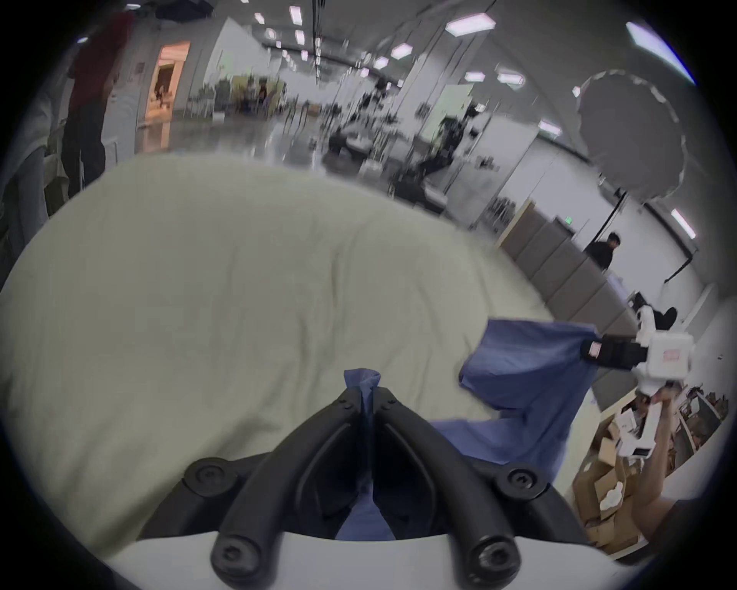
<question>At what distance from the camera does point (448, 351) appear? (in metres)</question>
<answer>0.368 metres</answer>
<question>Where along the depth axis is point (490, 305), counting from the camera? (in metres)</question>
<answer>0.578 metres</answer>
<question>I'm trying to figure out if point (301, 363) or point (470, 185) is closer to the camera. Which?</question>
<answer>point (301, 363)</answer>
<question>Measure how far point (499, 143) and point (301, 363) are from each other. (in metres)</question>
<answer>3.443 metres</answer>
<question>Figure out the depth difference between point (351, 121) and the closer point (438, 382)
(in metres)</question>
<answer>2.663 metres</answer>
